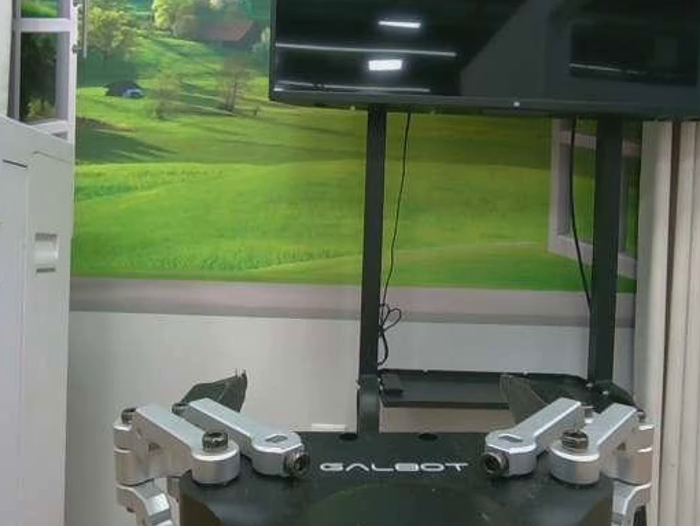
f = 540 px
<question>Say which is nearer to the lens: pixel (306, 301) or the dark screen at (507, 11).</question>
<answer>the dark screen at (507, 11)</answer>
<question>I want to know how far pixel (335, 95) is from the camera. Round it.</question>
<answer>102 cm</answer>
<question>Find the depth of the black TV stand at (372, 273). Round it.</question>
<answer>115 cm</answer>
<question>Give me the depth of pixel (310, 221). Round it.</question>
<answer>129 cm</answer>
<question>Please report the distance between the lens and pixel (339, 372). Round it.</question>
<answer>129 cm</answer>
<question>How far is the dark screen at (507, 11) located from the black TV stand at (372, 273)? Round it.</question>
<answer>58 cm</answer>
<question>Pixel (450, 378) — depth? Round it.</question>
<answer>117 cm</answer>
